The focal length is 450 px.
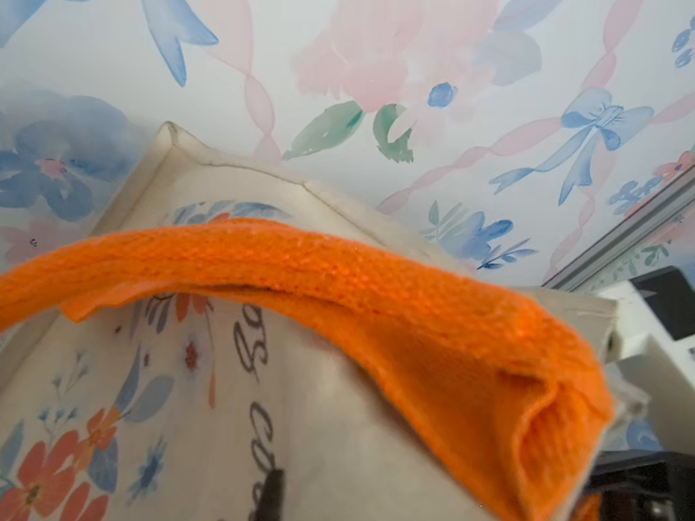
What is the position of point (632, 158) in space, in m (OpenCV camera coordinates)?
(0.385, -0.134, 0.661)

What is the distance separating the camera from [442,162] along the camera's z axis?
1.755 feet

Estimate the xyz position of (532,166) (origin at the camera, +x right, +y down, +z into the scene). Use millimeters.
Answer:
(232, -115, 600)

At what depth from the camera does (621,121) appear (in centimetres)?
59.5

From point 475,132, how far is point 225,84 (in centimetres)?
29.1

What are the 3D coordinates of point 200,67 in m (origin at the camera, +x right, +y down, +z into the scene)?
(-0.122, -0.149, 0.348)

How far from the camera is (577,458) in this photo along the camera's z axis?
0.249 feet

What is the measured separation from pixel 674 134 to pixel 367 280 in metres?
0.72

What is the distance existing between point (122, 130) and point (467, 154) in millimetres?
379

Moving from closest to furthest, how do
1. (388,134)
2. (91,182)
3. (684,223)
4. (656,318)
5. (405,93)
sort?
(656,318), (91,182), (405,93), (388,134), (684,223)

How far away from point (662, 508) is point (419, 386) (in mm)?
173

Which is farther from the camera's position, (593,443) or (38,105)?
(38,105)

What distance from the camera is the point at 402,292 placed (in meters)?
0.09

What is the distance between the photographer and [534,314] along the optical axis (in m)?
0.08

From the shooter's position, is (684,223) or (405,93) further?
(684,223)

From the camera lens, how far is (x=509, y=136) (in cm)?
54.4

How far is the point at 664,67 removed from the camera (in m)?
0.55

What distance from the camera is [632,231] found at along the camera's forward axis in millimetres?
769

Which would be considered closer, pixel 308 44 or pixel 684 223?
pixel 308 44

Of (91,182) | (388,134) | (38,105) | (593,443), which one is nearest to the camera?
(593,443)

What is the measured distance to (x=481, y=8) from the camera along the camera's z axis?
40.8 centimetres

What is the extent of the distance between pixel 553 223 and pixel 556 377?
0.70 meters

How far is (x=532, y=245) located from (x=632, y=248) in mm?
166
